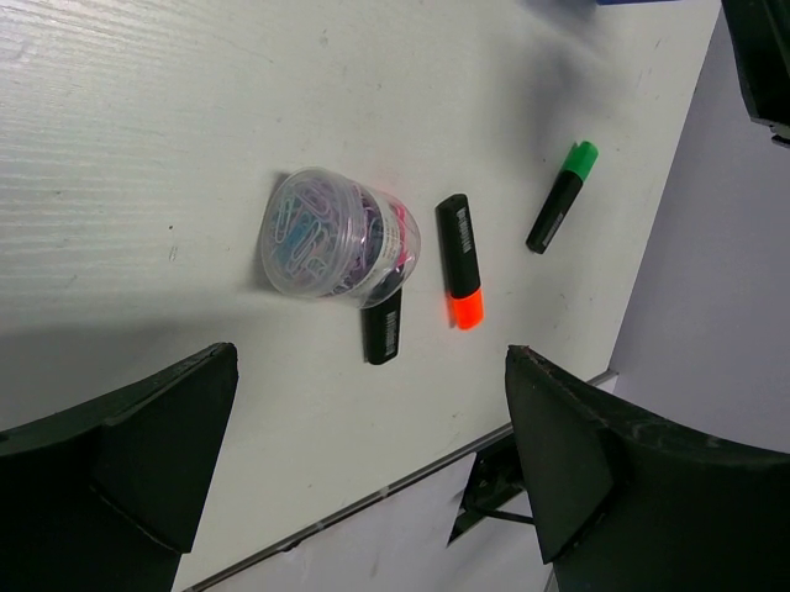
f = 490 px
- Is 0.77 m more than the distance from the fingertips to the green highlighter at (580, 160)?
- yes
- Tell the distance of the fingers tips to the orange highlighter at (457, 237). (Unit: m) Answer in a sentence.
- Distance is 0.200 m.
